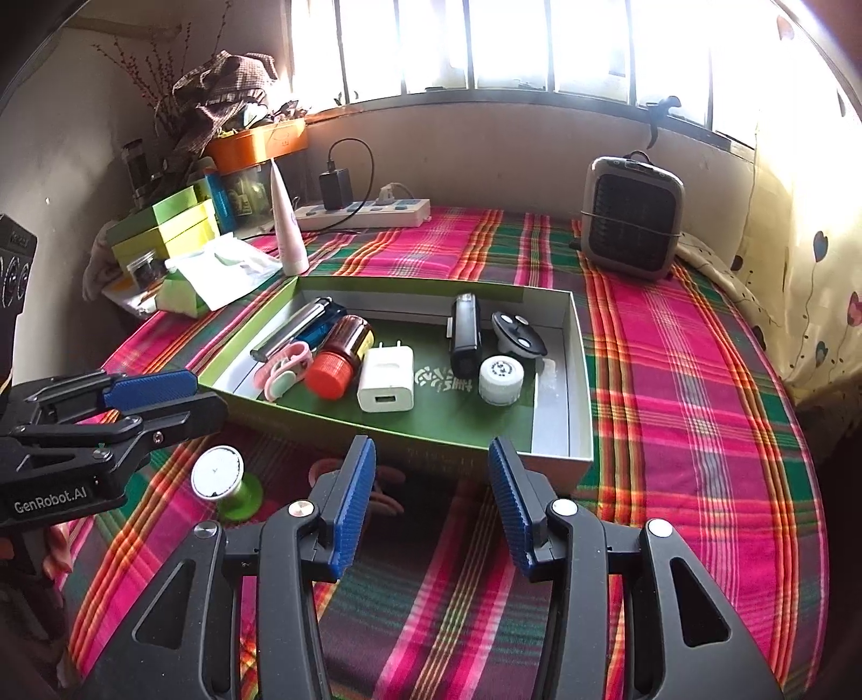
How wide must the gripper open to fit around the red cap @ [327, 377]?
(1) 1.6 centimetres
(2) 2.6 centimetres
2
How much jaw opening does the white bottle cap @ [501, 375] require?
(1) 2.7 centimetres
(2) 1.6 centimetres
1
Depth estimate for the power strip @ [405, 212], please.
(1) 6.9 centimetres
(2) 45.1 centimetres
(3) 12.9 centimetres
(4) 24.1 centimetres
2
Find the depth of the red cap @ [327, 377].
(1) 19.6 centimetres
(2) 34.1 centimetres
1
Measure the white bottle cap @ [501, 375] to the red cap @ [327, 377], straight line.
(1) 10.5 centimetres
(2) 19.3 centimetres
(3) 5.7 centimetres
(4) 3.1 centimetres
1
